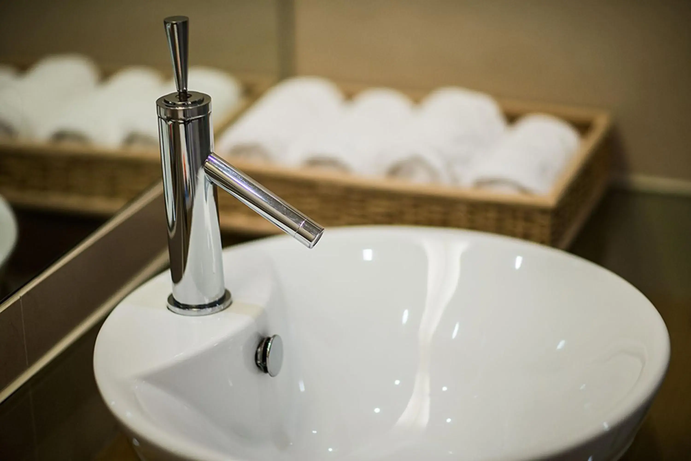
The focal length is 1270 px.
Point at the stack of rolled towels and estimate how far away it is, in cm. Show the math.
Location: (404, 137)
Opposite edges: (227, 129), (575, 151)
Apparent size = sqrt((575 - 227)^2 + (151 - 129)^2) = 349 px
True size ≈ 40.0 cm
Distance = focal length * true size / apparent size = 1270 * 40.0 / 349 = 145.6 cm
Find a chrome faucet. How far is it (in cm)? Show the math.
Location: (202, 192)
Opposite edges: (175, 16), (224, 306)
Apparent size = sqrt((224 - 175)^2 + (306 - 16)^2) = 294 px
True size ≈ 22.2 cm
Distance = focal length * true size / apparent size = 1270 * 22.2 / 294 = 95.9 cm
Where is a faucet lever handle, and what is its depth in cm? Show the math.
Location: (179, 50)
Opposite edges: (176, 16), (182, 100)
Apparent size = sqrt((182 - 176)^2 + (100 - 16)^2) = 84 px
True size ≈ 6.1 cm
Distance = focal length * true size / apparent size = 1270 * 6.1 / 84 = 92.2 cm
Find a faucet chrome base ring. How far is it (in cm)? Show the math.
Location: (200, 307)
Opposite edges: (168, 308), (232, 302)
Apparent size = sqrt((232 - 168)^2 + (308 - 302)^2) = 64 px
True size ≈ 5.1 cm
Distance = focal length * true size / apparent size = 1270 * 5.1 / 64 = 101.2 cm
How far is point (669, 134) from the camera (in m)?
1.540
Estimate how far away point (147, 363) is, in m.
0.938
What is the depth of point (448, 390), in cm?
104.7
